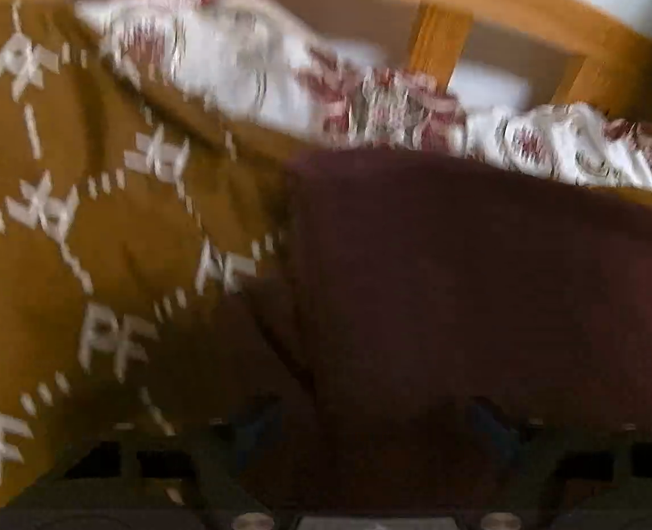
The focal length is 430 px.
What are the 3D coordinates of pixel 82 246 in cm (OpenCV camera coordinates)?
(-11.4, -1.0, 17.2)

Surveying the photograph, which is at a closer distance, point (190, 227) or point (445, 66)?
point (190, 227)

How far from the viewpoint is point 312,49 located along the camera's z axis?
316 mm

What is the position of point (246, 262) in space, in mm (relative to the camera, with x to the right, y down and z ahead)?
(-42, -1, 217)

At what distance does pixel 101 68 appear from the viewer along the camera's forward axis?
0.641 ft

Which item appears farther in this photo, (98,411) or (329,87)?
(329,87)

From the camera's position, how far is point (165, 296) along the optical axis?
18.8 centimetres

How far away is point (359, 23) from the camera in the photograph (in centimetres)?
33.4

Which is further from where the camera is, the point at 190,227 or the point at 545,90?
the point at 545,90

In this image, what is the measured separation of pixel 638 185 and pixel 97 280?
1.458ft

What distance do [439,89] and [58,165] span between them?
0.334 metres

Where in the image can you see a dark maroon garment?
[516, 291]

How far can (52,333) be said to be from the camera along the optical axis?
14.8cm

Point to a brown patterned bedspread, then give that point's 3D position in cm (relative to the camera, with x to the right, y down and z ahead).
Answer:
[32, 246], at (-13.2, -1.1, 15.5)

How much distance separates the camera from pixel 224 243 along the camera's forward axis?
0.217m

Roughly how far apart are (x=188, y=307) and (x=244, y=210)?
0.064 m

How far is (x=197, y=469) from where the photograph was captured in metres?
0.074

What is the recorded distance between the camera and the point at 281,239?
0.229 metres

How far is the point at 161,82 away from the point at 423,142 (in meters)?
0.207
